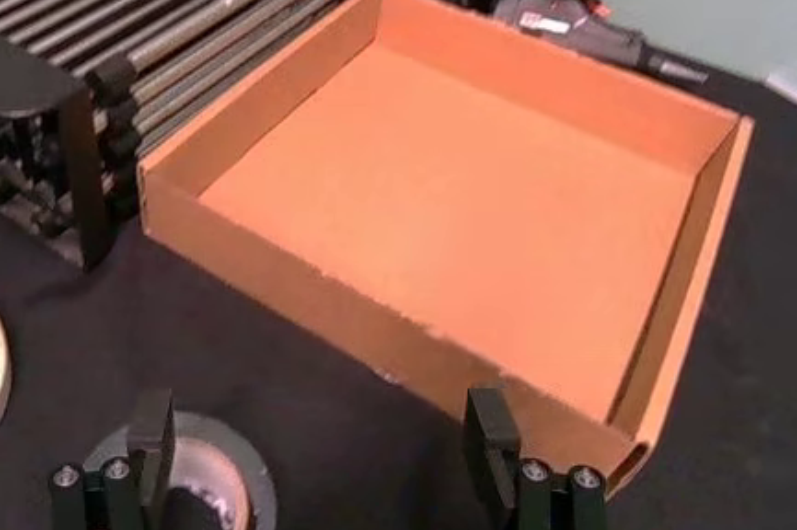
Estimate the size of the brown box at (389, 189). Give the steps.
True span ≈ 20.1 cm
Edges: (202, 115), (697, 310)
Apparent span = √((697 − 202)² + (310 − 115)²) = 532 px
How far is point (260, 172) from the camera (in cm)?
34.0
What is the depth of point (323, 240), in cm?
31.3
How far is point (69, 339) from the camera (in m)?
0.268
